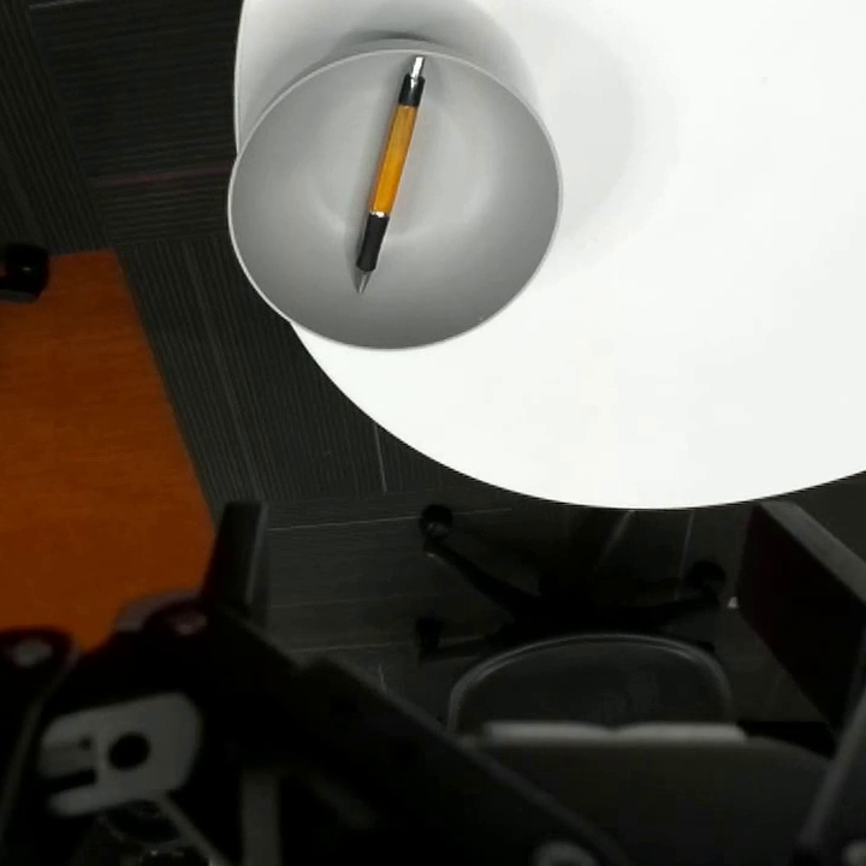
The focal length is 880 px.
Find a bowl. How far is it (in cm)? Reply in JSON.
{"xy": [476, 208], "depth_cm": 51.5}
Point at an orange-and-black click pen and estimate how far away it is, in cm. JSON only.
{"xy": [402, 128], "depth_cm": 47.1}
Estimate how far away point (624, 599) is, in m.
1.952
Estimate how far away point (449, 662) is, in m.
2.127
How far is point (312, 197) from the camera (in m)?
0.514
